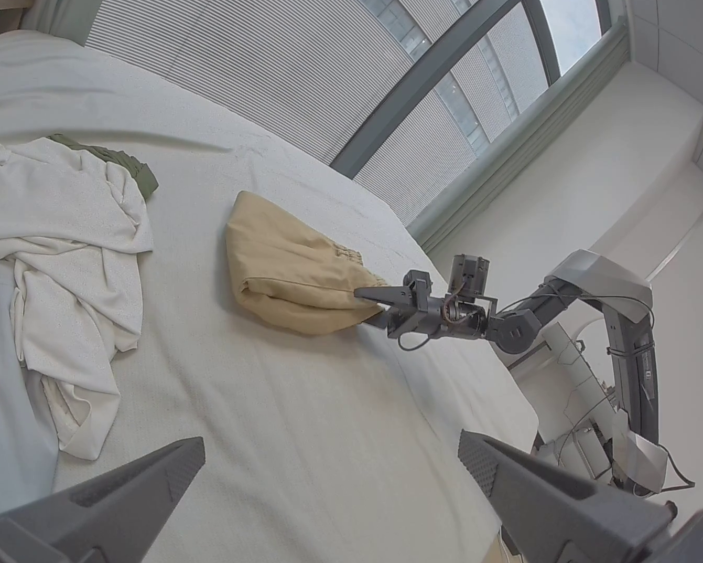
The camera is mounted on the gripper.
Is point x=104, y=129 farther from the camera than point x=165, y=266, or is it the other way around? Point x=104, y=129.
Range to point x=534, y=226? 178.3 cm.
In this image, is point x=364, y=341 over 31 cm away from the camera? Yes.
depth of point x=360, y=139 141.1 cm.
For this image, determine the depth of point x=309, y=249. 41.4 cm.
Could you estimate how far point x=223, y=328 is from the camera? 26.1 cm.
